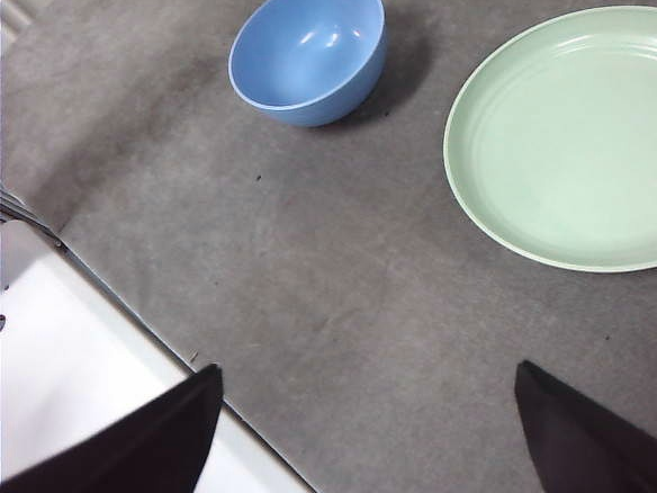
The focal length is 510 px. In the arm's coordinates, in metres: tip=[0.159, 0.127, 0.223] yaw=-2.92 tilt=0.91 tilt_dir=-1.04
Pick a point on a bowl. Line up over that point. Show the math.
Bowl: at (309, 53)
Going straight down, the gripper lands at: (494, 464)
Gap right in the image ≈ -0.126 m
Gap up in the image ≈ 0.351 m
Image right, in the arm's axes = (cos(yaw), sin(yaw)) = (cos(-2.92), sin(-2.92)) = (-0.976, -0.220)
Image up, in the arm's axes = (-sin(yaw), cos(yaw)) = (0.220, -0.976)
Move = gap right × image right + gap up × image up = -0.126 × (-0.976, -0.220) + 0.351 × (0.220, -0.976) = (0.200, -0.315) m
Goal = tip + move = (0.159, 0.127) + (0.200, -0.315) = (0.359, -0.188) m
Distance to move = √(0.200² + (-0.315)²) = 0.373 m
Lined up before moving (within 0.02 m)? 0.373 ≥ 0.02, so no
